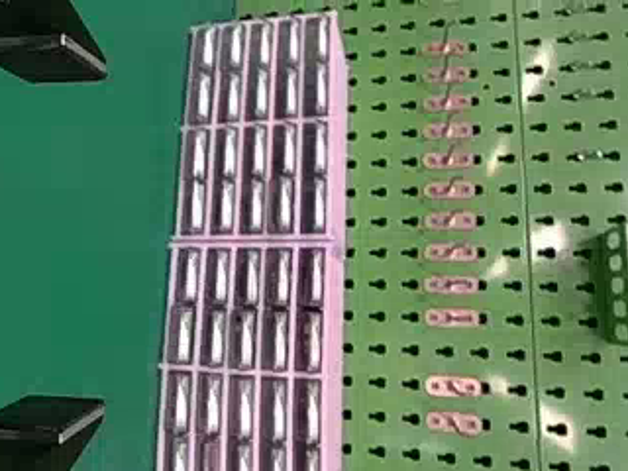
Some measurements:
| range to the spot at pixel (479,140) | 26.7 in. |
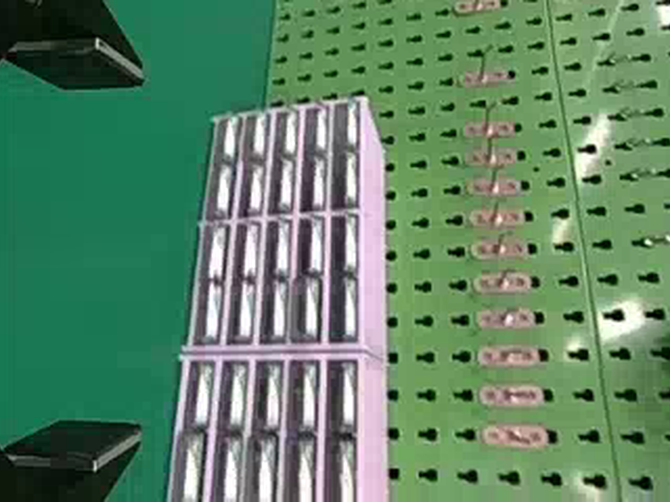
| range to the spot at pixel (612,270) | 23.0 in. |
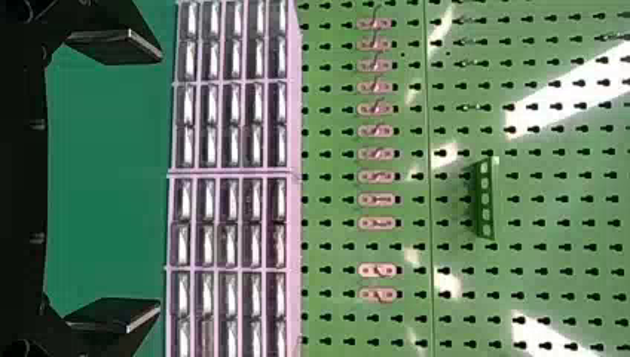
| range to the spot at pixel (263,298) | 21.3 in. |
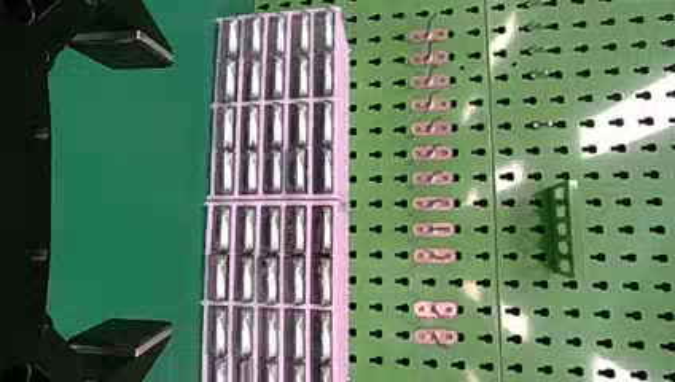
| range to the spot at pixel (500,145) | 26.0 in. |
